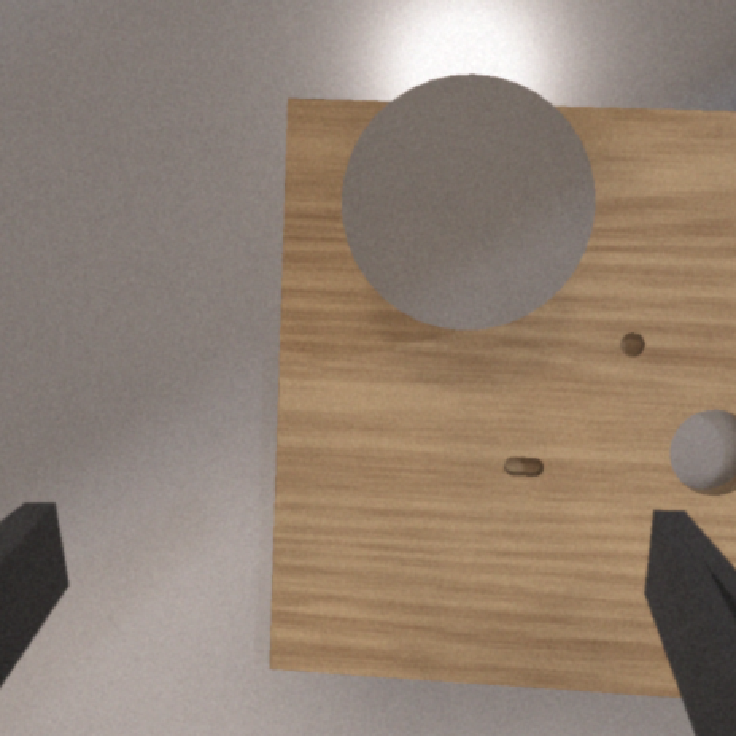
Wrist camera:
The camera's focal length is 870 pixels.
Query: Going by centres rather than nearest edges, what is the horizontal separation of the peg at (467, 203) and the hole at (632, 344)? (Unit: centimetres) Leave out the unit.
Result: 5
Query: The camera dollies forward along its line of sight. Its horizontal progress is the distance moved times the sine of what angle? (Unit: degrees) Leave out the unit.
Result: 8
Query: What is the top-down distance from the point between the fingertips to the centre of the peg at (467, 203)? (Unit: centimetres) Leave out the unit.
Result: 5
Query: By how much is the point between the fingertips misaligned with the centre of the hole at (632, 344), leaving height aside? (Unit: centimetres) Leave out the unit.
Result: 6
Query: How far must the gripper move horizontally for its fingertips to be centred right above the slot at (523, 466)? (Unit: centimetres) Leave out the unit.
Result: 3
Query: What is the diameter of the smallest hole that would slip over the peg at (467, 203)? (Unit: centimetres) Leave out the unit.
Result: 5
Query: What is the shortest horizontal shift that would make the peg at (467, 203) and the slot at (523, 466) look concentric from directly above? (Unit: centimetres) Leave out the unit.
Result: 6
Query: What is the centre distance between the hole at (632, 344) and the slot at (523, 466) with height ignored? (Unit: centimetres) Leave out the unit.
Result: 4
